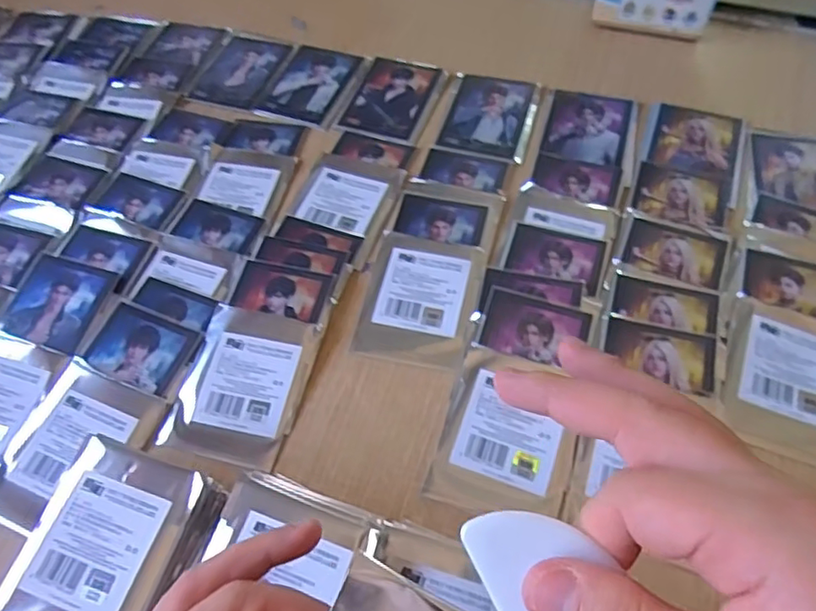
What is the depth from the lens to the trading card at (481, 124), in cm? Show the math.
Opposite edges: (450, 106), (533, 123)
Physical span across the line of sight ≈ 7.5 cm
Span in the image = √((533 - 450)² + (123 - 106)²) = 85 px
Focal length ≈ 590 px
Depth = focal length × physical span / span in the image = 590 × 7.5 / 85 = 52.1 cm
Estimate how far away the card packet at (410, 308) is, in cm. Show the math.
Opposite edges: (434, 242), (405, 361)
Physical span across the line of sight ≈ 8.9 cm
Span in the image = √((434 - 405)² + (361 - 242)²) = 122 px
Depth = focal length × physical span / span in the image = 590 × 8.9 / 122 = 43.0 cm
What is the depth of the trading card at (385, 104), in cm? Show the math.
Opposite edges: (337, 125), (446, 74)
Physical span across the line of sight ≈ 11.2 cm
Span in the image = √((446 - 337)² + (125 - 74)²) = 120 px
Depth = focal length × physical span / span in the image = 590 × 11.2 / 120 = 55.1 cm
